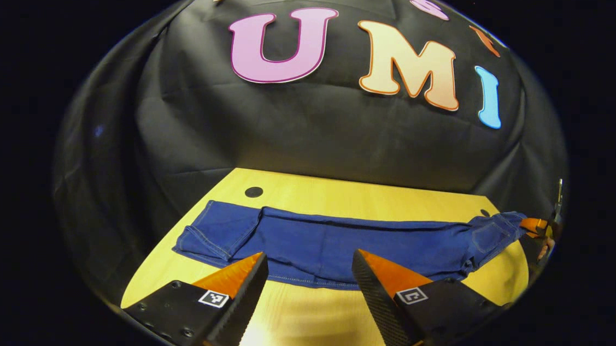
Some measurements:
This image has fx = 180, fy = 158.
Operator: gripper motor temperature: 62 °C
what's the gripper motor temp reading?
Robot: 62 °C
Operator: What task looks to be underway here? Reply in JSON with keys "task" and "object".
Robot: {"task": "handling or folding a garment", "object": "blue cloth garment"}
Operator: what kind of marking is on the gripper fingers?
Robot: Small black-and-white square tags
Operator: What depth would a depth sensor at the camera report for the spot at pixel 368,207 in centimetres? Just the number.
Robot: 46.4
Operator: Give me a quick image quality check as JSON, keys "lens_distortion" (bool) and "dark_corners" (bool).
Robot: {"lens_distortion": true, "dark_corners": true}
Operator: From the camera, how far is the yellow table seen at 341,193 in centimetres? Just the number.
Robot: 51.8
